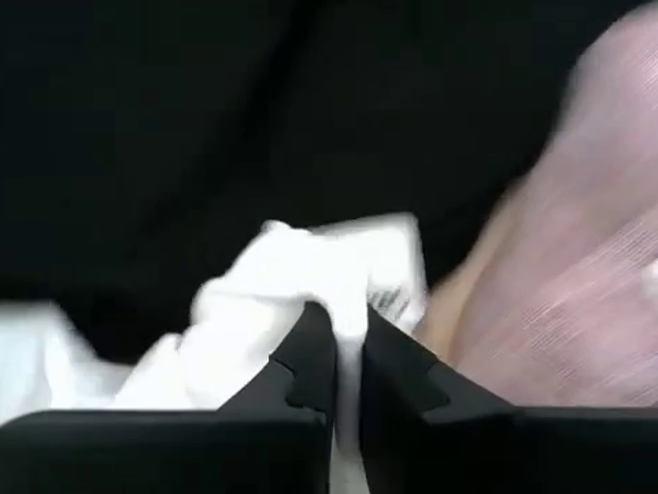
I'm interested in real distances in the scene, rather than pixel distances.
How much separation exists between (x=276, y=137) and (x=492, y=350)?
0.285 ft

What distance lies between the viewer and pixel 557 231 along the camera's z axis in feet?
0.376

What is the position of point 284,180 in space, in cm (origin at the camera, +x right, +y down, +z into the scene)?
(-1.4, -2.1, 14.0)

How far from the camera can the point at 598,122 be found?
115mm

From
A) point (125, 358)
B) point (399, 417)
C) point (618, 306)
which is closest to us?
point (399, 417)

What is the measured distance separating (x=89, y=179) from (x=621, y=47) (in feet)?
0.466

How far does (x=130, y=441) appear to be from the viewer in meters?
0.033

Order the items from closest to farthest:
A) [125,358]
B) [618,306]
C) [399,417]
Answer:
1. [399,417]
2. [618,306]
3. [125,358]

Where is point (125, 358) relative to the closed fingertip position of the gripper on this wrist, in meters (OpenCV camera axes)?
(-0.062, 0.013, 0.018)

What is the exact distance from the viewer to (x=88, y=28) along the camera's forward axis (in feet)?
0.379

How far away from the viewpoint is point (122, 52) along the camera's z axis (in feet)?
0.391

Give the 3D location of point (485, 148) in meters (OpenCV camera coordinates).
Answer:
(0.050, -0.032, 0.148)

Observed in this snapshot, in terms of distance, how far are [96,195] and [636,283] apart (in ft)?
0.436

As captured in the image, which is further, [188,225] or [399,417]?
[188,225]

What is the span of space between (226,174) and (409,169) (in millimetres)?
58

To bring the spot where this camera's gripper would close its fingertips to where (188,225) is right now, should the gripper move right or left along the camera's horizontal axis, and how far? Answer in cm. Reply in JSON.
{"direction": "left", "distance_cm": 4.3}

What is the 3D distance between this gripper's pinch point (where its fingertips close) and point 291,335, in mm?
26

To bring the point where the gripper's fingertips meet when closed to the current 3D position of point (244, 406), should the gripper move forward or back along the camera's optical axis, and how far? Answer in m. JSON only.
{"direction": "back", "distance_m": 0.051}

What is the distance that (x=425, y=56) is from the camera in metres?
0.143

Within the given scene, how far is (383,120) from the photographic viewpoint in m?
0.141

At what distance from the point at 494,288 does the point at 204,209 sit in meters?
0.085

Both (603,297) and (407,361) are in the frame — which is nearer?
(407,361)

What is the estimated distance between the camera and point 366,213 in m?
0.144

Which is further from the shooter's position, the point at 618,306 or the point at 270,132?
the point at 270,132

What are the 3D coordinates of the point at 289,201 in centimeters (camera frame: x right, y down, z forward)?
(-1.3, -1.4, 14.0)

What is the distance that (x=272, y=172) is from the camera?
0.458 feet
